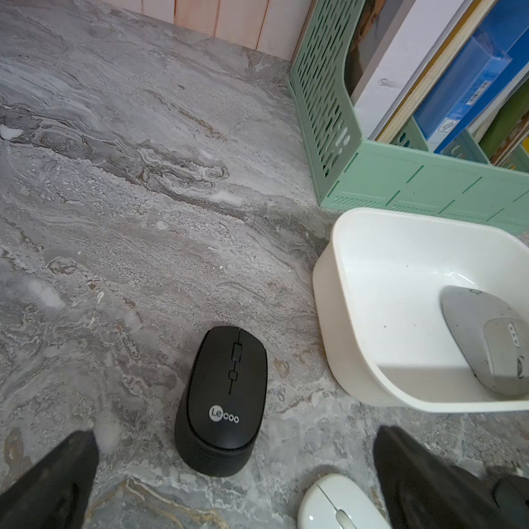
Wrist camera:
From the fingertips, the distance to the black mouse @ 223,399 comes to 0.11 meters.
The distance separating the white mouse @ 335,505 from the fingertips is 0.16 meters.
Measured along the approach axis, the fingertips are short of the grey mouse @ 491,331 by 0.16 meters.
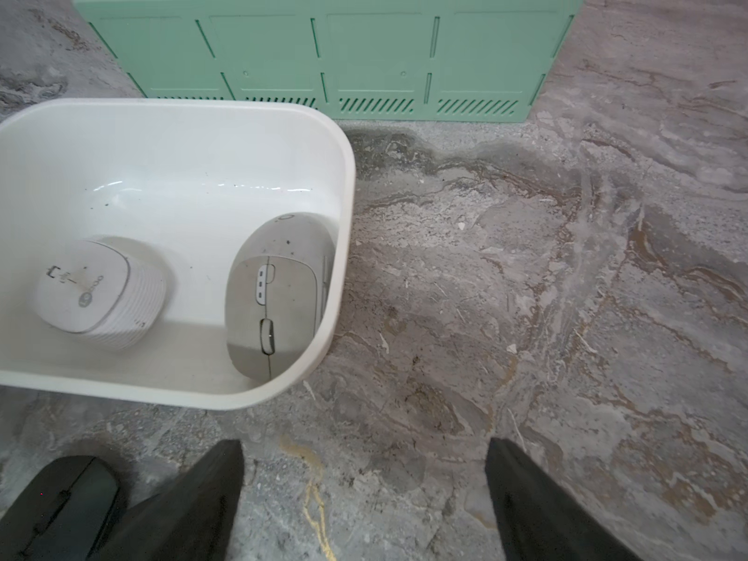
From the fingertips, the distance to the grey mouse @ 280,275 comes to 0.12 meters.
